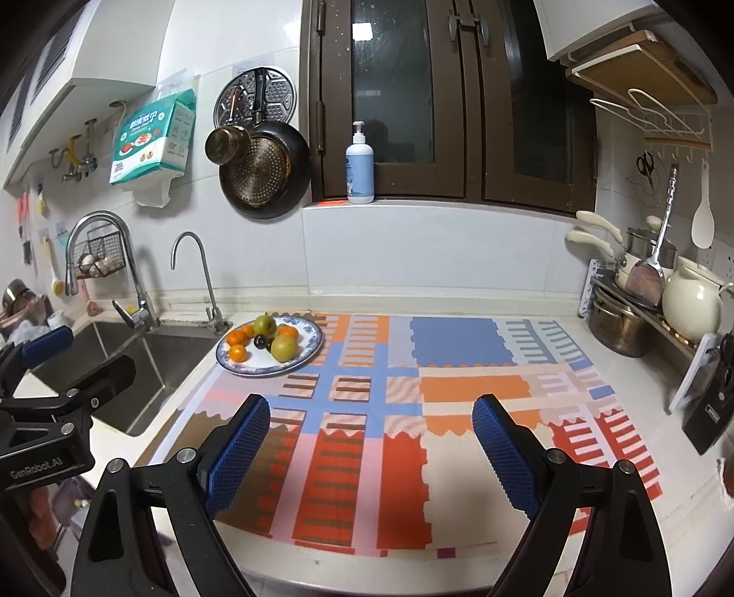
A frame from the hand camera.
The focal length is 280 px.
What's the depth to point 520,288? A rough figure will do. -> Approx. 62 cm
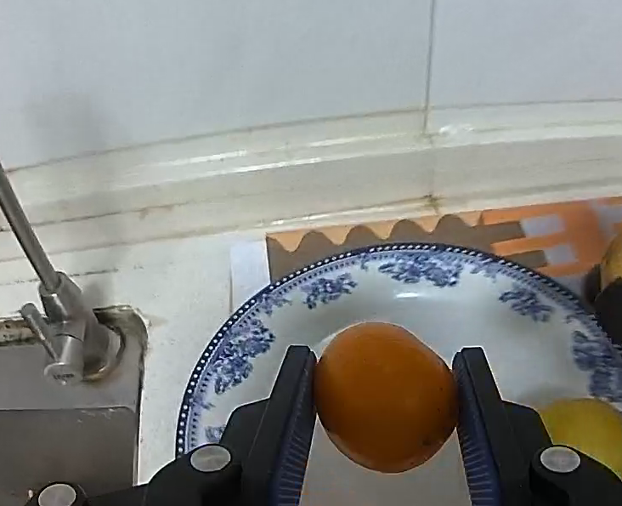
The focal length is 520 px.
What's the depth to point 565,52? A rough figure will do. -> Approx. 28 cm
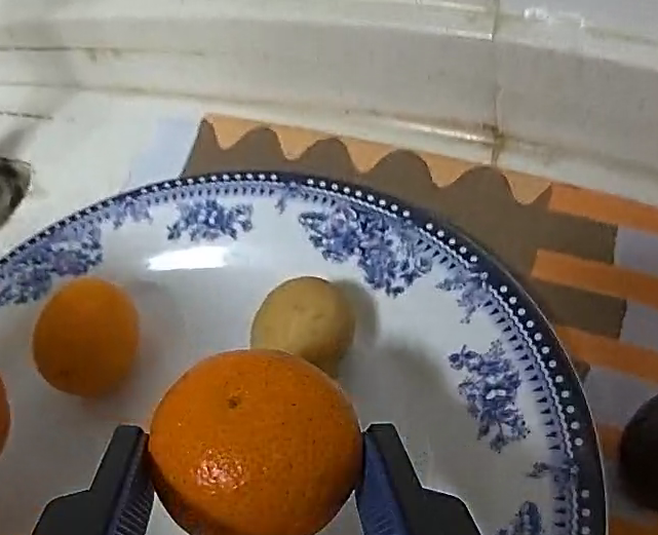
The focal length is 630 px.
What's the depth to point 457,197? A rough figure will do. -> Approx. 20 cm
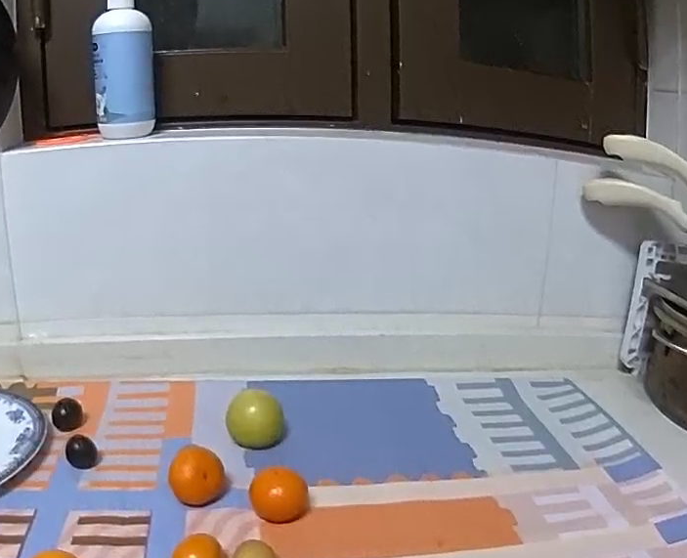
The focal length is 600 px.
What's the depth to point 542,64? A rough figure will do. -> Approx. 68 cm
